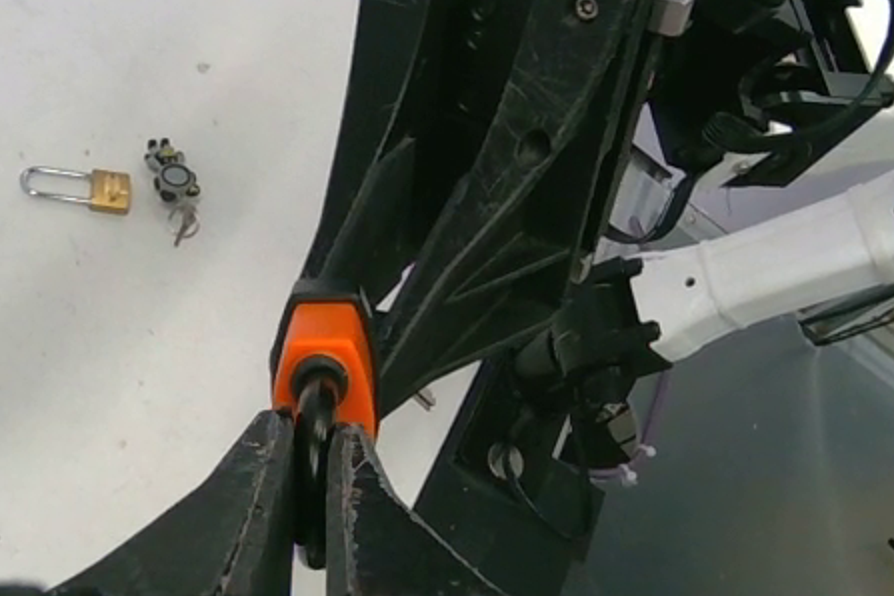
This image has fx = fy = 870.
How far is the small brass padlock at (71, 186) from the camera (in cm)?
59.3
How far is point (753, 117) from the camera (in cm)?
30.3
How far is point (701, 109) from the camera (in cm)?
31.1
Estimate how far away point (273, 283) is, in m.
0.651
